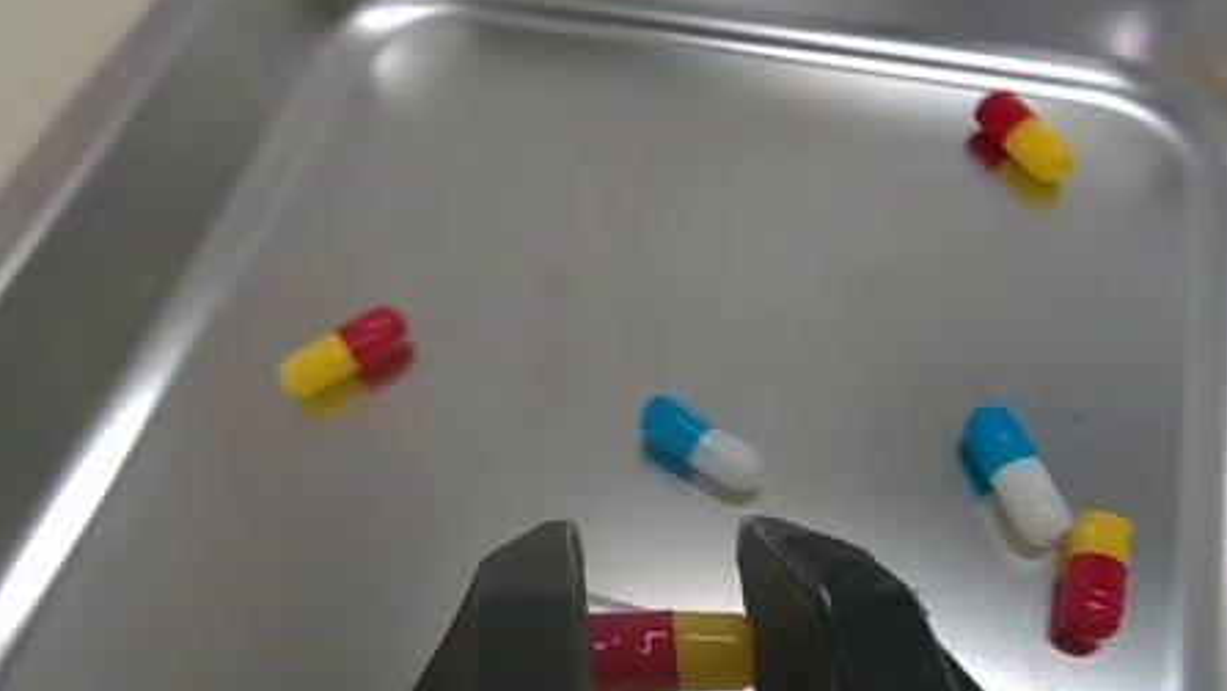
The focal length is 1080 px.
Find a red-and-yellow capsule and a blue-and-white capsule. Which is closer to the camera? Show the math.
Red-and-yellow capsule: at (642, 651), depth ~ 9.7 cm
Blue-and-white capsule: at (1002, 452), depth ~ 15.4 cm
Comparison: 9.7 < 15.4
Answer: red-and-yellow capsule
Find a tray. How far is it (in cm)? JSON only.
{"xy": [56, 656], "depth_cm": 15.5}
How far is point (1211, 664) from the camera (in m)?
0.137
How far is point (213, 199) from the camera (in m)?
0.200
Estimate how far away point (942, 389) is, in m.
0.169
